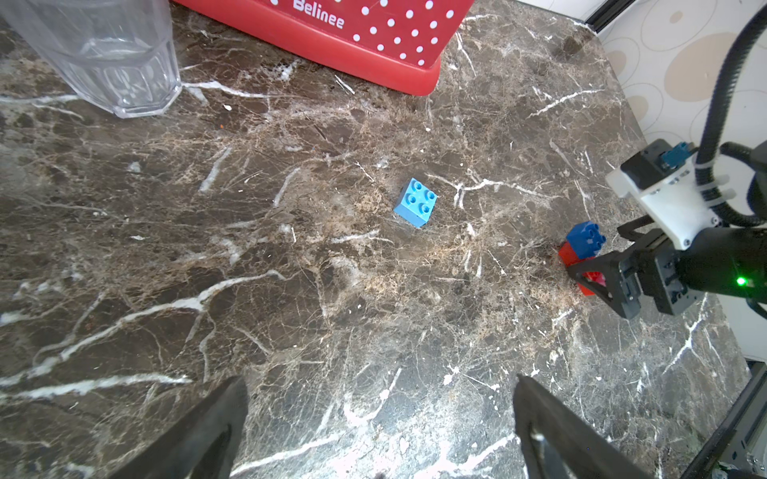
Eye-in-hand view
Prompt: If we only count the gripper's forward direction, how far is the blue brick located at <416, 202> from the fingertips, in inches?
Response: 7.2 in

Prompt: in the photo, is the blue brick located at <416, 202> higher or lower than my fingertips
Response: Higher

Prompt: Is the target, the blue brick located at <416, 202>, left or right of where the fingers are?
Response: Right

